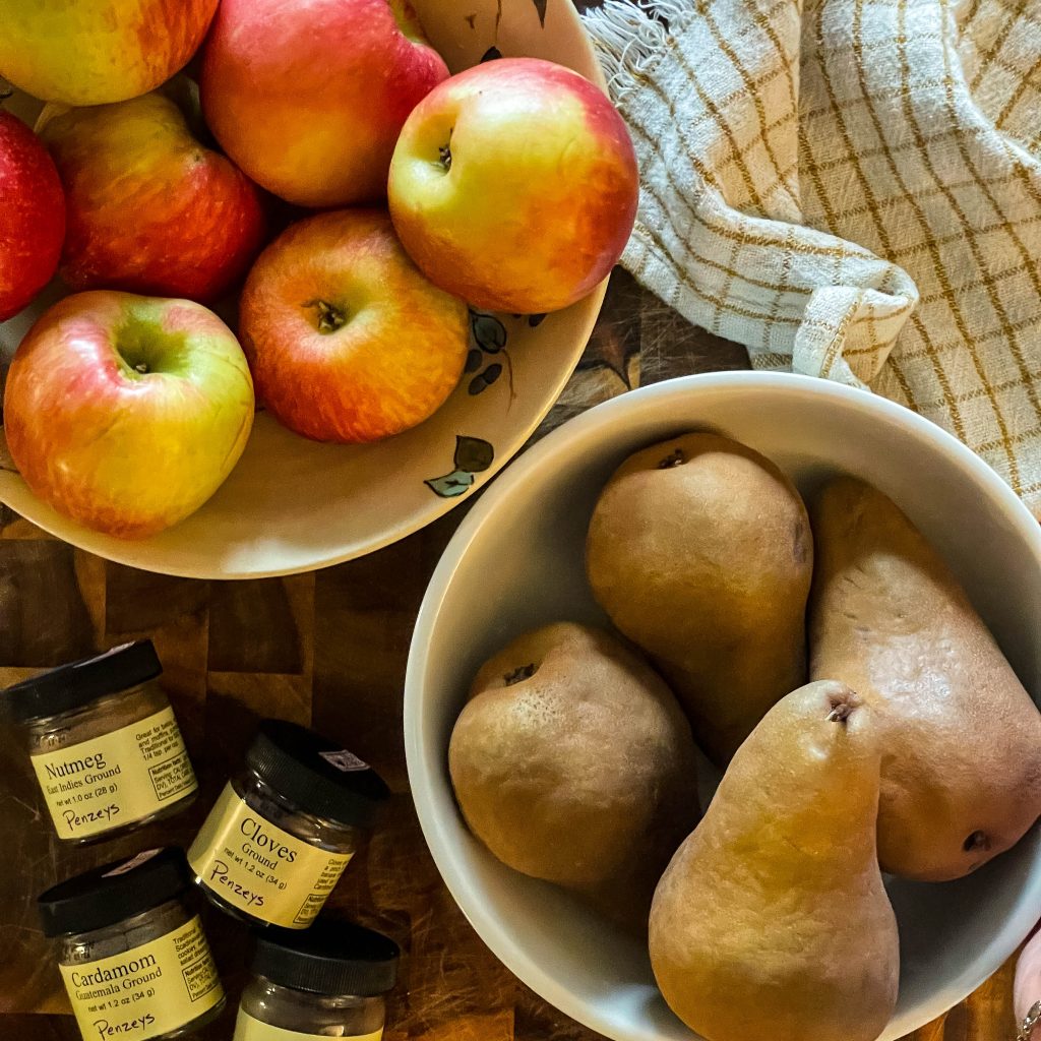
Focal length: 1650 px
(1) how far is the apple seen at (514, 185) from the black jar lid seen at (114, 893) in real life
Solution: roughly 10.1 in
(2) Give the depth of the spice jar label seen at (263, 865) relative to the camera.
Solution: roughly 20.6 in
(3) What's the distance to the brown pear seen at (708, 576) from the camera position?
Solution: roughly 19.7 in
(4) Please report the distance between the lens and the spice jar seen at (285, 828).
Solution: roughly 20.6 in
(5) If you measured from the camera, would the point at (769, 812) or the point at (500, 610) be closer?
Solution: the point at (769, 812)
